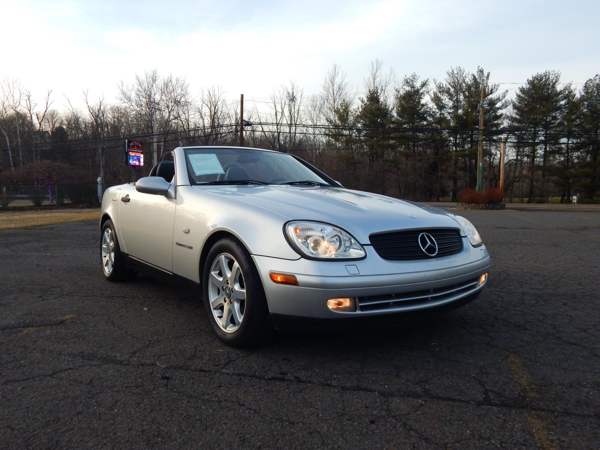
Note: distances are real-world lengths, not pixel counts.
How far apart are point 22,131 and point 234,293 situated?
206 ft

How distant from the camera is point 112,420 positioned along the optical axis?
206cm

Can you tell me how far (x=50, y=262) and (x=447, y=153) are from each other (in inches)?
1777

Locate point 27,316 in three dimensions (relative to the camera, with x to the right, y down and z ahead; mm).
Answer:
(-2290, 772, 3732)

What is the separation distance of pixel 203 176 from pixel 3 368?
2004mm

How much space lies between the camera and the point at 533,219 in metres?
16.7

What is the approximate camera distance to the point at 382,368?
265 cm

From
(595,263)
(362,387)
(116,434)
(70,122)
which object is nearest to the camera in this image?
(116,434)

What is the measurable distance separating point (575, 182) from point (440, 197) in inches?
528

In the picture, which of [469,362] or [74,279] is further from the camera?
[74,279]

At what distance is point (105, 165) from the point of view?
49031 mm

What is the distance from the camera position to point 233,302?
2971 millimetres

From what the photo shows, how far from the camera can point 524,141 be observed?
143 feet

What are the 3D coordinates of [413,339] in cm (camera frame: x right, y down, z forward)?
(80, 81, 314)

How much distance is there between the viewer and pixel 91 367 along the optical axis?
2.67 m

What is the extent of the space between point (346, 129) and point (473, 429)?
38.6 metres

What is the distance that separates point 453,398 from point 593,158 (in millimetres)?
51953

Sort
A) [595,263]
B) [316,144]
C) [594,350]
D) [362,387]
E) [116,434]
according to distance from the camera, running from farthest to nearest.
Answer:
[316,144] → [595,263] → [594,350] → [362,387] → [116,434]

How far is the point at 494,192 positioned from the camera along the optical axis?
2689cm

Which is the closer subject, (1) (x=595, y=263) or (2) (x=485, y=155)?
(1) (x=595, y=263)

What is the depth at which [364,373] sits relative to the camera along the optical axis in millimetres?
2576

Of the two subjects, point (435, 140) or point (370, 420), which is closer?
point (370, 420)

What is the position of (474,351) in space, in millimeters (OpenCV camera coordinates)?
(1158, 835, 2936)
